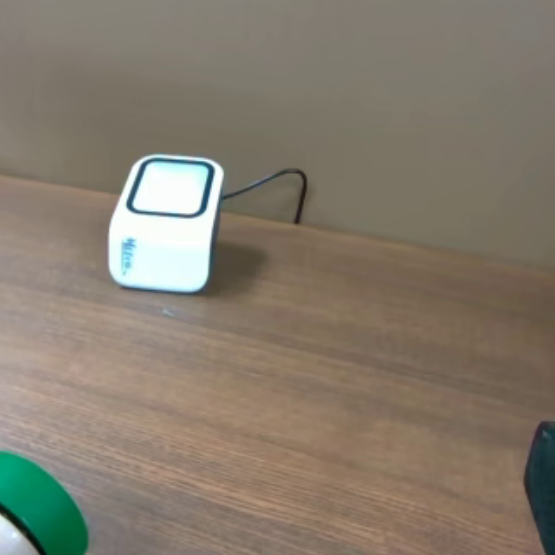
Query: Is the green lid left or right of the robot hand?
Result: left
Query: I want to point straight at the green lid. In my camera view, up or down?
Result: down
Query: What depth does the camera see the green lid at, in inches? Leave out the unit.
Result: 9.0
